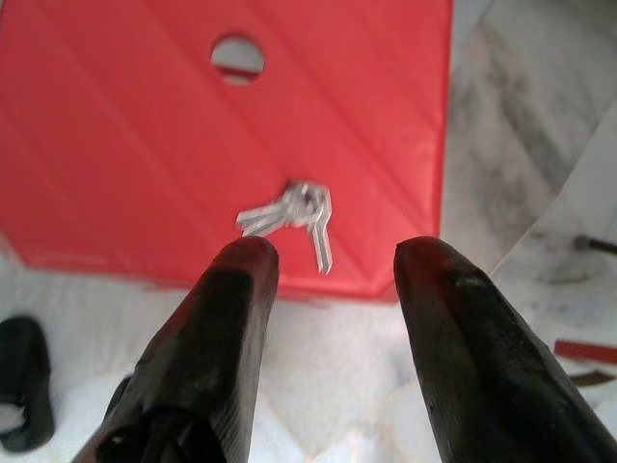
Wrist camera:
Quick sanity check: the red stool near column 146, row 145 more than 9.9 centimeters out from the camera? Yes.
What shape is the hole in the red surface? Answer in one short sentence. The hole is round.
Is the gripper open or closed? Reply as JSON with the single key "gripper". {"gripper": "open"}
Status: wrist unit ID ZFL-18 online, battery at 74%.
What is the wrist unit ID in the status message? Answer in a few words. ZFL-18
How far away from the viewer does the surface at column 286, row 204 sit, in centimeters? That's 20.3 centimeters.
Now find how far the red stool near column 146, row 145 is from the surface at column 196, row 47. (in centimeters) roughly 5.9 centimeters
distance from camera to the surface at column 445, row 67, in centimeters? About 22.4 centimeters from the camera.
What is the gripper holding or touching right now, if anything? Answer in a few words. Nothing
